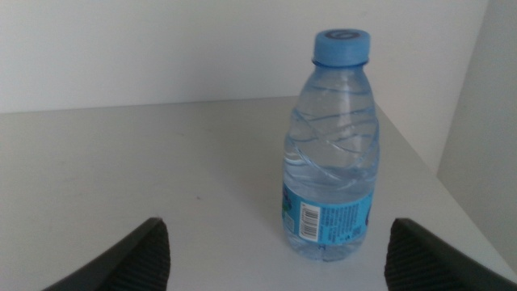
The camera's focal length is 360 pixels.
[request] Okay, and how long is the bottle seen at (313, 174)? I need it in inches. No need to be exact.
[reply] ~6 in
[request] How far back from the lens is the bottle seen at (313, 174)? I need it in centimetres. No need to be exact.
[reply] ~23 cm
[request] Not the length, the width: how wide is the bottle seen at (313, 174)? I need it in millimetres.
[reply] ~62 mm
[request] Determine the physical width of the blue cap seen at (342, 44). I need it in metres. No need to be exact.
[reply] ~0.03 m
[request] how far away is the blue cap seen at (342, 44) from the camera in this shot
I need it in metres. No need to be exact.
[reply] ~0.21 m
